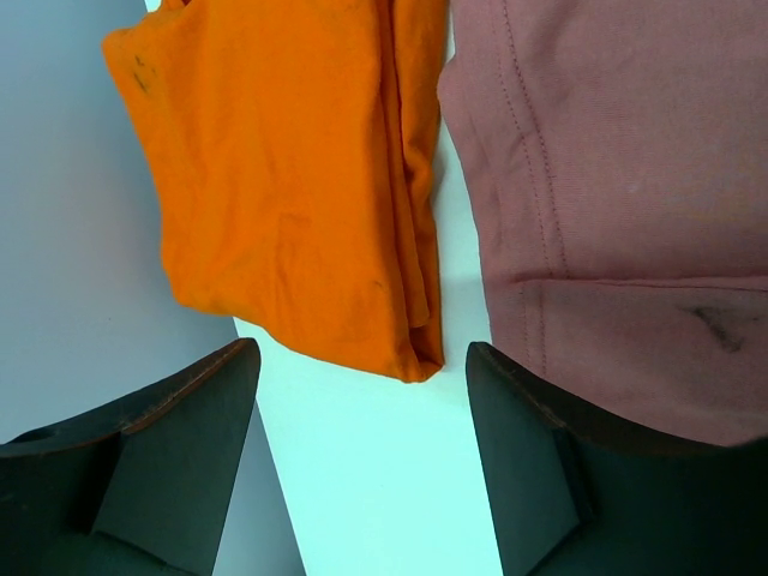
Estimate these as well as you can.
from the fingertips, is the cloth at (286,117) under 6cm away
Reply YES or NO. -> NO
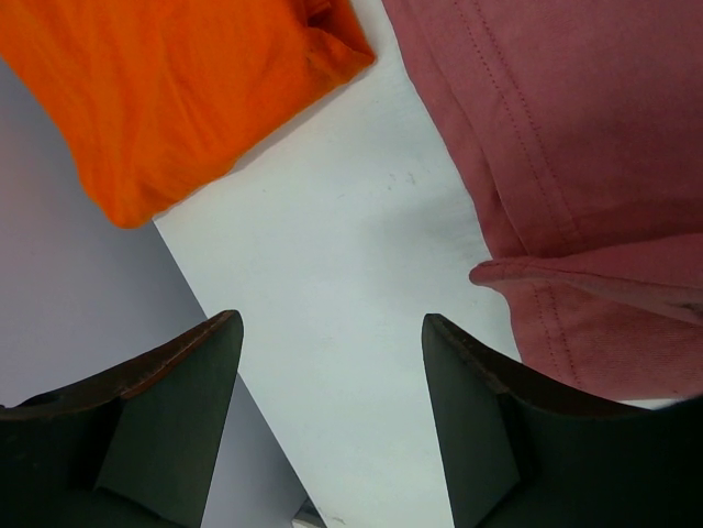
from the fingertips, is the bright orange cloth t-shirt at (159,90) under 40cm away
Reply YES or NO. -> YES
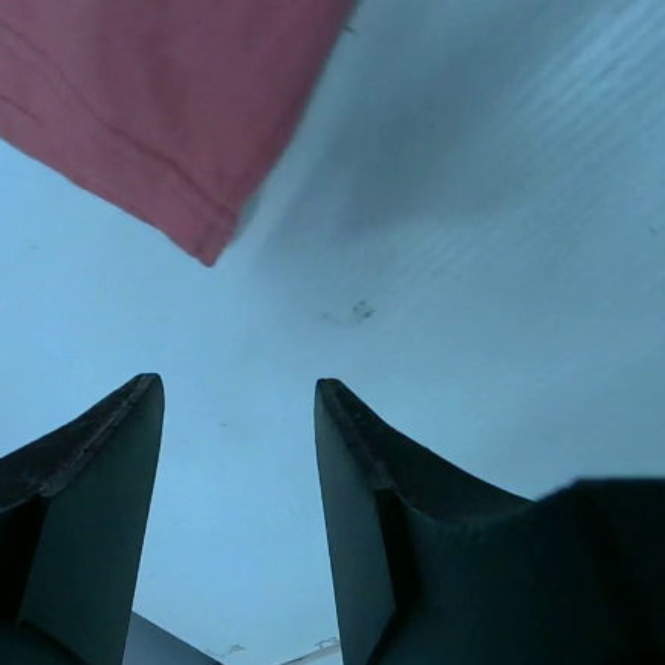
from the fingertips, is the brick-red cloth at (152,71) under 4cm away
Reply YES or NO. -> NO
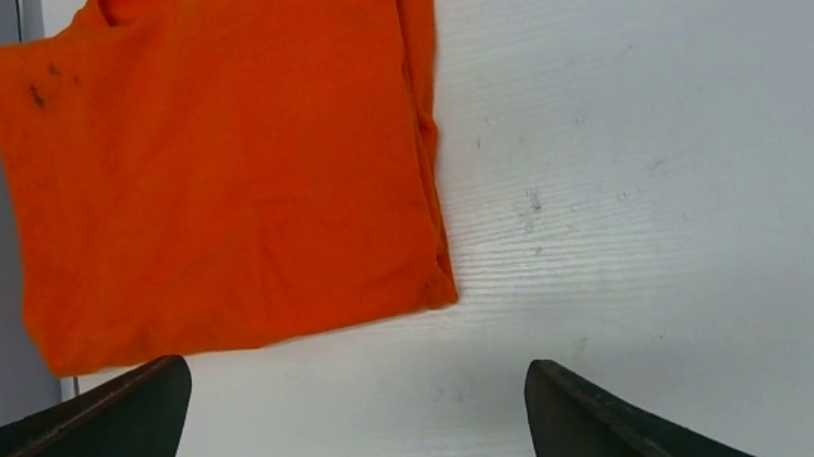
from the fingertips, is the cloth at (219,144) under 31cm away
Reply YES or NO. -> YES
